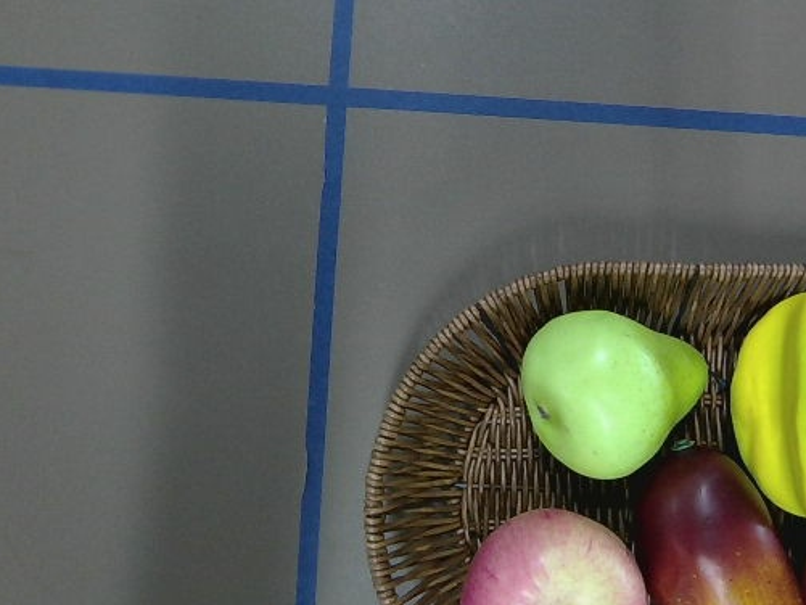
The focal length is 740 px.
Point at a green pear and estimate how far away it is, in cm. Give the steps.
Location: (608, 382)
Edge pixels: (537, 331), (667, 437)
Apparent span = √((667 - 537)² + (437 - 331)²) = 168 px
Real span ≈ 7.4 cm
Depth = focal length · real span / apparent span = 740 · 7.4 / 168 = 32.6 cm
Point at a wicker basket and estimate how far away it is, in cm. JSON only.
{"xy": [459, 462], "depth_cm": 37.6}
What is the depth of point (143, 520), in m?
0.38
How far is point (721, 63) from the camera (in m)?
0.39
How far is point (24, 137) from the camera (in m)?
0.38
